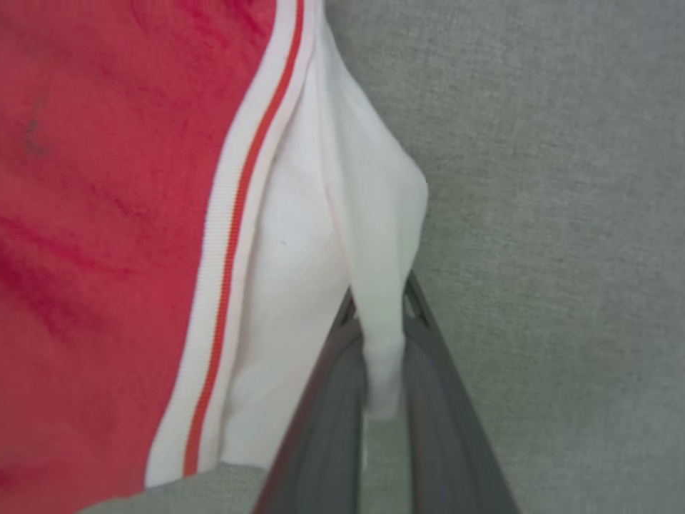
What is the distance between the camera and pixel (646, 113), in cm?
Approximately 12.6 cm

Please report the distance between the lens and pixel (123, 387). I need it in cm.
Approximately 11.6 cm

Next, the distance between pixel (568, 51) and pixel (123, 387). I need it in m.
Approximately 0.200 m

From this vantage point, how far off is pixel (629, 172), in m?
Approximately 0.126 m

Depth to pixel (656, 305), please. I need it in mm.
Approximately 128 mm

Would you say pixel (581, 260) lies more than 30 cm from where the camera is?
No

